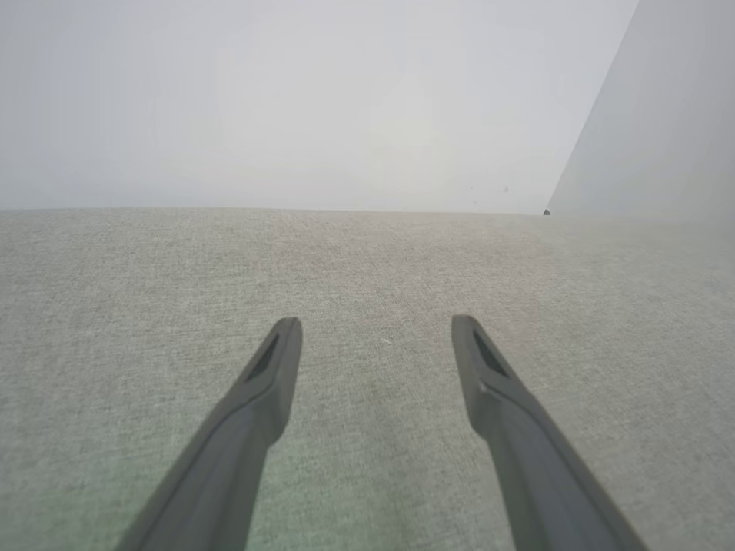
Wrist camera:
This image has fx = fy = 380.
Q: Depth-wise, how much farther is the point at <424, 258> than the point at <453, 468>?
A: 12.9 cm
Q: Does the point at <177, 191> sit beyond the 30 cm mark from the camera? Answer yes or no.
A: Yes
Q: From this vantage point, how far off is the point at <629, 107>?
A: 64.8 cm
Q: The point at <387, 357> nearer to the lens than the point at <453, 499>? Answer yes or no.
A: No
